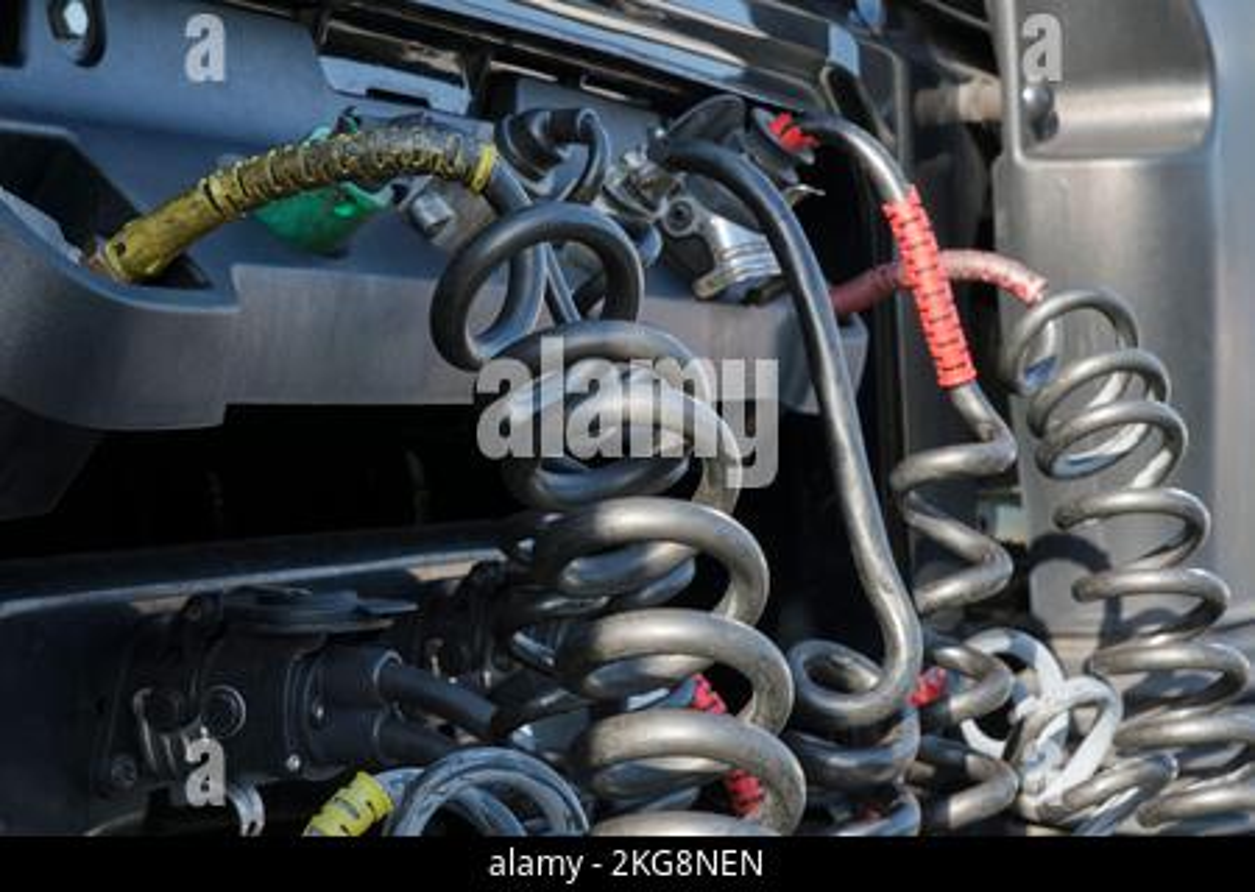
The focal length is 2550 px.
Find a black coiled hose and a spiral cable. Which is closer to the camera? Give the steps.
Black coiled hose: pixel (960, 544), depth ≈ 122.4 cm
Spiral cable: pixel (623, 547), depth ≈ 92.1 cm
Comparison: 92.1 < 122.4
Closer: spiral cable
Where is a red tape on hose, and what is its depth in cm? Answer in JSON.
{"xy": [930, 291], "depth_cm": 113.2}
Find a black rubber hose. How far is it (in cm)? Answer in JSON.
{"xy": [835, 427], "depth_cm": 106.5}
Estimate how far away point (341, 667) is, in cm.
96.7
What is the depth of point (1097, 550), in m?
1.370
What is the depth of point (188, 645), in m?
0.976
